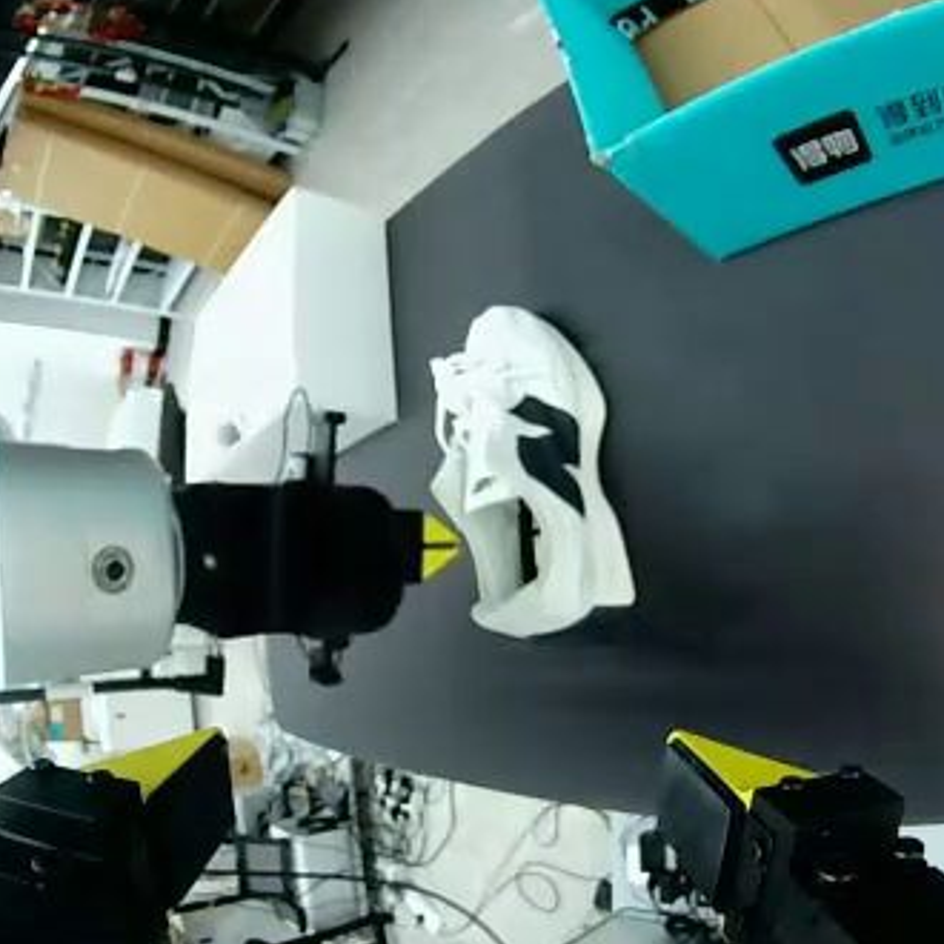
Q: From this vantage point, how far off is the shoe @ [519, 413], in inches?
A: 18.0 inches or so.
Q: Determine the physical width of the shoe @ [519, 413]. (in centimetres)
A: Close to 13.1 centimetres.
